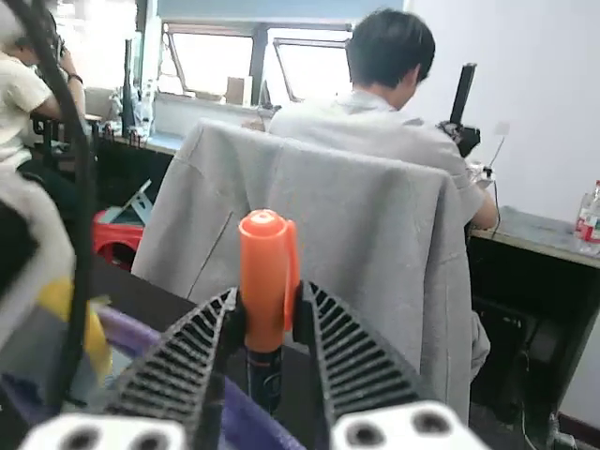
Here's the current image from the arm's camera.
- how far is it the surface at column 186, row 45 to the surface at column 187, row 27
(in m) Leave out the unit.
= 0.09
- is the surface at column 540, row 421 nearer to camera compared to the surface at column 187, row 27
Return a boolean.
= true
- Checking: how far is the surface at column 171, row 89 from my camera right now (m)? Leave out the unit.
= 2.53
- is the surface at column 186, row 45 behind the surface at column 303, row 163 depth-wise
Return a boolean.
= true
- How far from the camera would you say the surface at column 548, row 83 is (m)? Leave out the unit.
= 1.52
